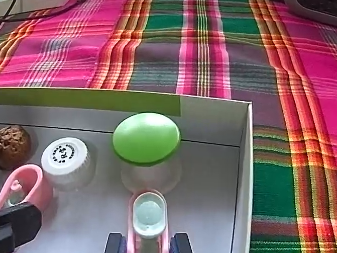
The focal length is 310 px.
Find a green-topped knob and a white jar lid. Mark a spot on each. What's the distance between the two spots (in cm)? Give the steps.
Green-topped knob: pixel (145, 138), depth ~ 14.8 cm
White jar lid: pixel (65, 158), depth ~ 16.2 cm
Gap across the image ~ 4.3 cm
Depth gap = 16.2 - 14.8 = 1.4 cm
Distance = sqrt(gap across the image**2 + depth gap**2) = sqrt(4.3**2 + 1.4**2) = 4.5 cm
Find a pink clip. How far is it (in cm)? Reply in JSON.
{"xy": [25, 188], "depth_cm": 16.3}
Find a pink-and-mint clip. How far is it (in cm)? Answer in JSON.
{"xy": [148, 246], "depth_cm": 12.3}
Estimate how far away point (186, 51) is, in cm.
23.8
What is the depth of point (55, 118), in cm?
19.5
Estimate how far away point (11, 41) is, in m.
0.295
